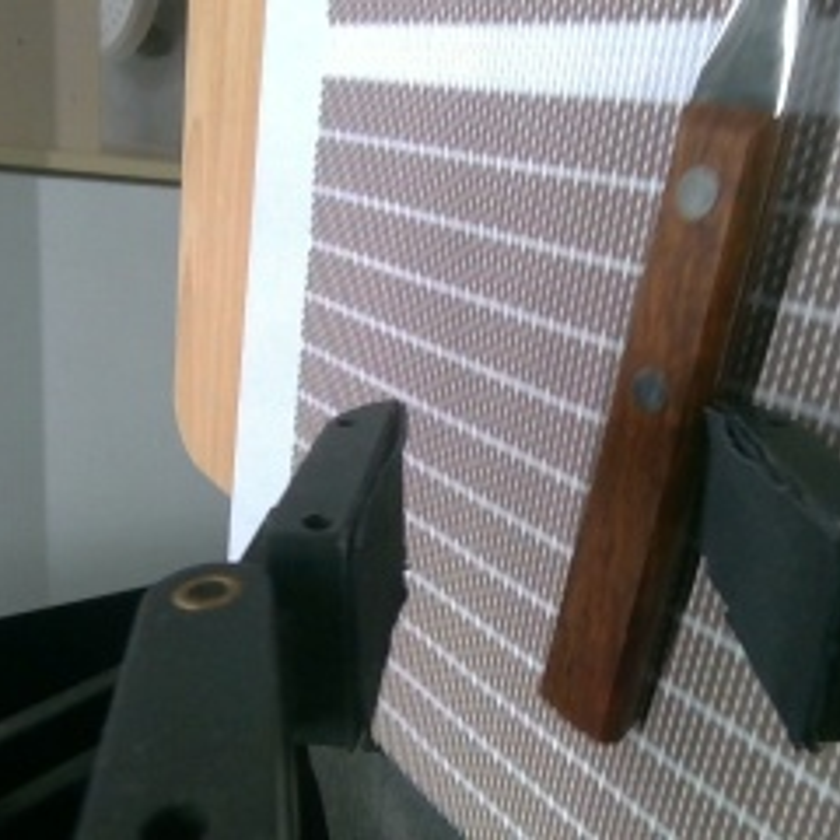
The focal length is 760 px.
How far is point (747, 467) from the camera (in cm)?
8.1
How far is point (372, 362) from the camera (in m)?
0.174
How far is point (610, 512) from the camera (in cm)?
11.7
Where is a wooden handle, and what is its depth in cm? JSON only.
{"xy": [631, 551], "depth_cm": 11.4}
